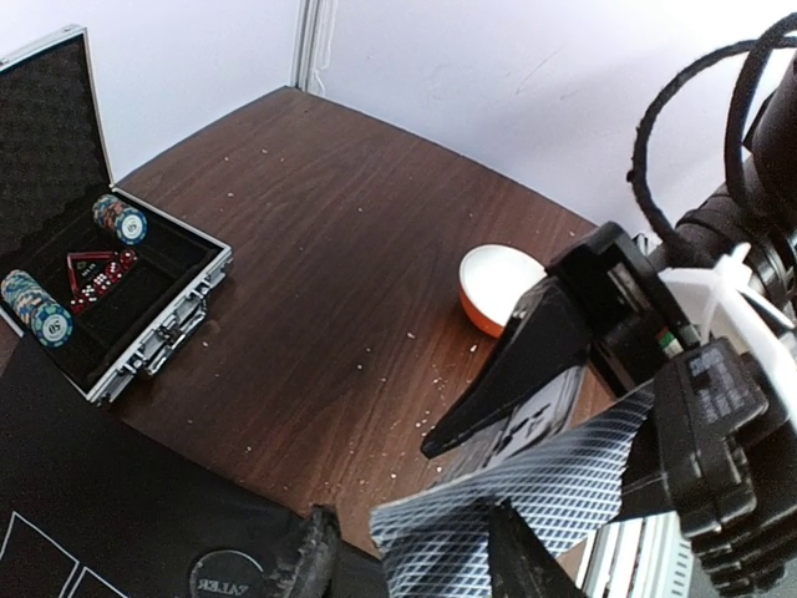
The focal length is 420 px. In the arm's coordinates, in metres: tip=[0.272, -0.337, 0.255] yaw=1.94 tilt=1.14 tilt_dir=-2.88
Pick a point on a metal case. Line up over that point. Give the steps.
Metal case: at (183, 314)
Where the gripper would land: (405, 532)
Gap right in the image ≈ -0.174 m
Gap up in the image ≈ 0.202 m
Image right, in the arm's axes = (cos(yaw), sin(yaw)) = (cos(1.94), sin(1.94)) = (-0.361, 0.933)
Image up, in the arm's axes = (-sin(yaw), cos(yaw)) = (-0.933, -0.361)
Move = gap right × image right + gap up × image up = -0.174 × (-0.361, 0.933) + 0.202 × (-0.933, -0.361) = (-0.126, -0.235) m
New position = tip + move = (0.272, -0.337) + (-0.126, -0.235) = (0.146, -0.572) m
Distance to move = √((-0.126)² + (-0.235)²) = 0.267 m
Lined up already (within 0.02 m)? 0.267 ≥ 0.02, so no
